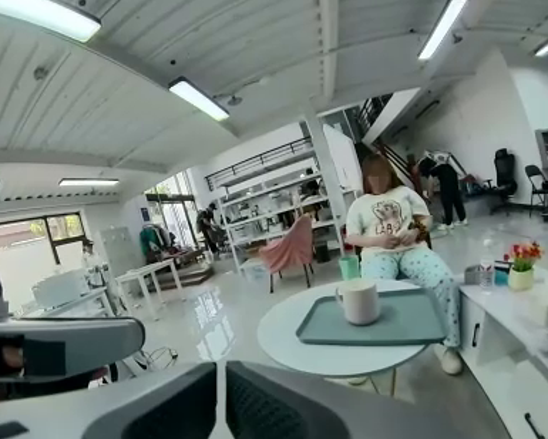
- Locate a person and estimate the distance from the camera (metres).
- (389,228), 1.31 m
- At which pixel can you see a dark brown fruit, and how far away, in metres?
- dark brown fruit not found
- Of pixel (151,237) and pixel (262,277), which is a longer way from the camera?
- pixel (151,237)
